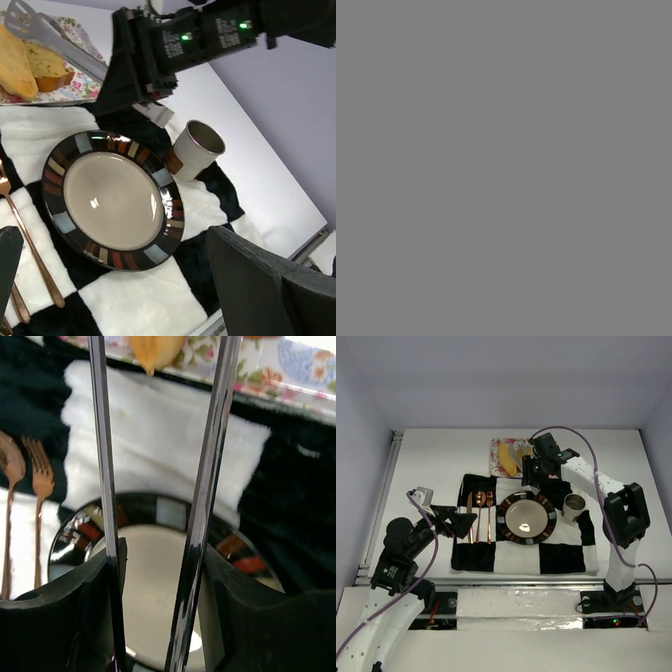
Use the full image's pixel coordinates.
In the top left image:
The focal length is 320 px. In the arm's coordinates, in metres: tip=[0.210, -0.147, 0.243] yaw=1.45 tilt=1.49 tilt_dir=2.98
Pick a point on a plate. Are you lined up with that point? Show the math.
Plate: at (106, 258)
Where the gripper would land if lowered straight down: (18, 327)
Error right in the picture ~ 0.090 m
Error up in the picture ~ 0.087 m
Picture right, in the arm's axes = (cos(yaw), sin(yaw)) = (cos(1.45), sin(1.45)) = (0.121, 0.993)
Picture up, in the arm's axes = (-sin(yaw), cos(yaw)) = (-0.993, 0.121)
Move = error right * picture right + error up * picture up = 0.090 * (0.121, 0.993) + 0.087 * (-0.993, 0.121) = (-0.076, 0.100) m
Goal = tip + move = (0.210, -0.147) + (-0.076, 0.100) = (0.134, -0.047) m
Distance to move = sqrt((-0.076)**2 + 0.100**2) = 0.126 m
Lined up (within 0.02 m)? 0.126 >= 0.02, so no
